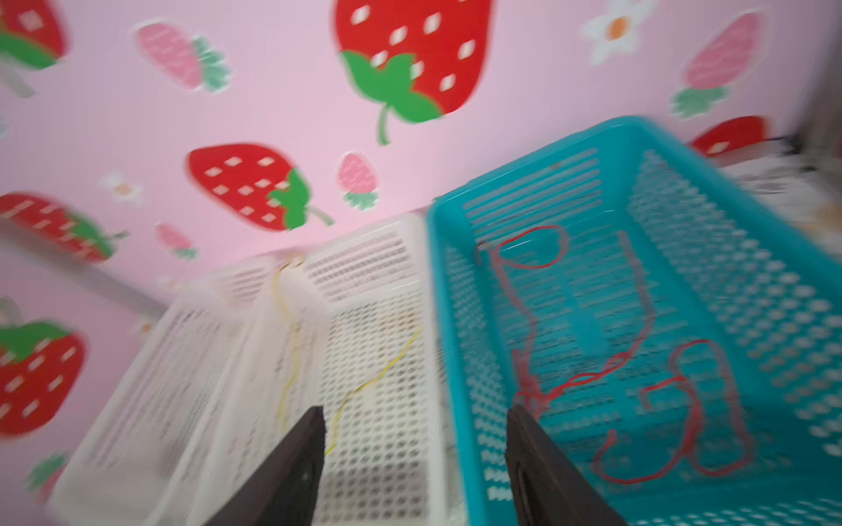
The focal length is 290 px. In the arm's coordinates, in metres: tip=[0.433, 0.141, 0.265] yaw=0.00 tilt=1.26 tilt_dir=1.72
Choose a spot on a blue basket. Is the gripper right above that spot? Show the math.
Blue basket: pixel (743, 286)
Where the gripper would land: (533, 504)
Offset right in the picture ≈ 0.205 m
Offset up in the picture ≈ 0.114 m
Picture right, in the arm's axes = (cos(yaw), sin(yaw)) = (cos(0.00), sin(0.00)) = (1.000, 0.000)
Picture up, in the arm's axes = (-sin(yaw), cos(yaw)) = (0.000, 1.000)
Move = offset right * picture right + offset up * picture up = 0.205 * (1.000, 0.000) + 0.114 * (0.000, 1.000) = (0.205, 0.114) m
New position = tip + move = (0.433, 0.141) + (0.205, 0.114) = (0.638, 0.255) m
Distance to move = sqrt(0.205^2 + 0.114^2) = 0.235 m
Lined up (within 0.02 m)? 0.235 >= 0.02, so no
